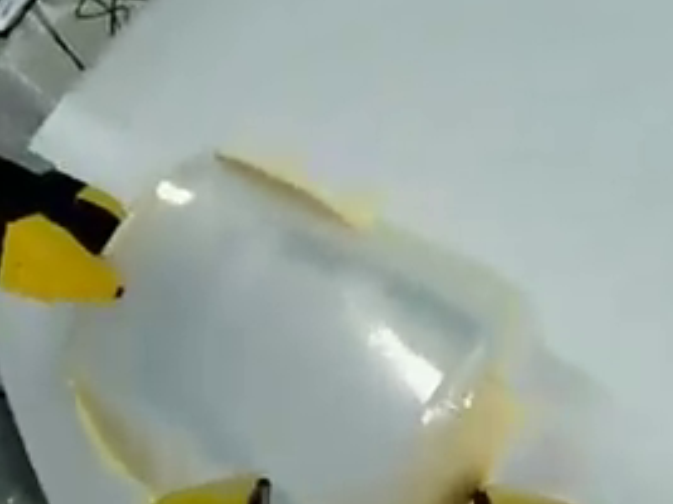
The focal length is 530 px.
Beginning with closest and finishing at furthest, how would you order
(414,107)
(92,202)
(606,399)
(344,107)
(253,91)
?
(606,399) → (92,202) → (414,107) → (344,107) → (253,91)

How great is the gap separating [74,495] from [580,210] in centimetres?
31.1

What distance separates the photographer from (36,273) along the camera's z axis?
0.574 feet

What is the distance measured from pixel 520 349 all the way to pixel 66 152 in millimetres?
496

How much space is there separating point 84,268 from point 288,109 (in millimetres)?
187

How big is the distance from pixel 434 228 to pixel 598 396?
0.336 feet

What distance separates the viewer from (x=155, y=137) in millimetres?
409

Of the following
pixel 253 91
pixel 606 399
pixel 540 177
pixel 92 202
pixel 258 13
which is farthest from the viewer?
pixel 258 13

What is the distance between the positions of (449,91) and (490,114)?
0.102 ft

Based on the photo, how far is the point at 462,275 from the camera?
0.21m

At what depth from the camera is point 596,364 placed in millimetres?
169

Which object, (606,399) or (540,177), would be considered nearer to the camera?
(606,399)

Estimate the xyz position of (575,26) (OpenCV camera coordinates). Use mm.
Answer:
(126, -121, 246)

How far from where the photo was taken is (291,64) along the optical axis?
1.174 feet

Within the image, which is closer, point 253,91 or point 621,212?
point 621,212

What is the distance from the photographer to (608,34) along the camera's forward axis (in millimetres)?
233

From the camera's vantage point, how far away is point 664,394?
0.15 meters

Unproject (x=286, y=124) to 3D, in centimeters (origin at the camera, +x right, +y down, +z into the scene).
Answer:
(-3.1, -7.9, 32.4)

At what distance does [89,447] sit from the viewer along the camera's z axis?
28.0 centimetres

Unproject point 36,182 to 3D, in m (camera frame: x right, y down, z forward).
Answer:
(-0.147, -0.034, 0.231)

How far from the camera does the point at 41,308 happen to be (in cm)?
38.2

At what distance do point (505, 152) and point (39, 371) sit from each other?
0.34 metres

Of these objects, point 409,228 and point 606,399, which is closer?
point 606,399
